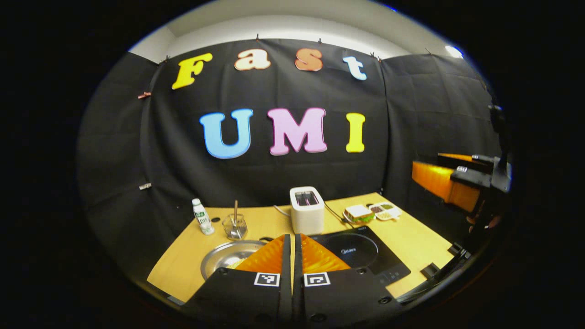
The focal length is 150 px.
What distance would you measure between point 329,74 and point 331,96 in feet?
0.656

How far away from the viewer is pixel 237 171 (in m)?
0.884

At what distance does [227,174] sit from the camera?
2.859ft

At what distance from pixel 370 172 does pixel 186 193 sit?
4.553 feet

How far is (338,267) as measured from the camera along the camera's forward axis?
73mm

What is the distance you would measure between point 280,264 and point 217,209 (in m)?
0.905

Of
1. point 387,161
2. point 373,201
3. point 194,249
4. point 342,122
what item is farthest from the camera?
point 387,161

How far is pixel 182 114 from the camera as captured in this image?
2.276ft

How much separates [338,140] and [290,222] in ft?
2.169

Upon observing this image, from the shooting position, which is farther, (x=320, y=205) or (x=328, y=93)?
(x=328, y=93)

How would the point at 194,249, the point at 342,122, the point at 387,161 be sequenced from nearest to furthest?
the point at 194,249 < the point at 342,122 < the point at 387,161

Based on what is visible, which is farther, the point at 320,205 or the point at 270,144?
the point at 270,144

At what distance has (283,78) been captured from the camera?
0.780 meters

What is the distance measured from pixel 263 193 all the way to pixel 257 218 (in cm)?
25.2

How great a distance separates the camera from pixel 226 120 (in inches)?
30.99

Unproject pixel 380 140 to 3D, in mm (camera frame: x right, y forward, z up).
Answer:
(673, 1026, 242)

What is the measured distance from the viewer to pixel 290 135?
89.3 cm

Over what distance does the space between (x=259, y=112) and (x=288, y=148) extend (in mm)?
311

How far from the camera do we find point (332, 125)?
3.034 feet

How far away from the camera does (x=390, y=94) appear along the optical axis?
0.898 m

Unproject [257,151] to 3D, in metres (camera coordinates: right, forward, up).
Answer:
(-0.228, 0.881, 0.116)

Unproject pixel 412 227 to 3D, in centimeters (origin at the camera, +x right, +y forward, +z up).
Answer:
(51.7, 44.5, -30.2)

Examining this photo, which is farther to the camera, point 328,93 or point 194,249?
point 328,93
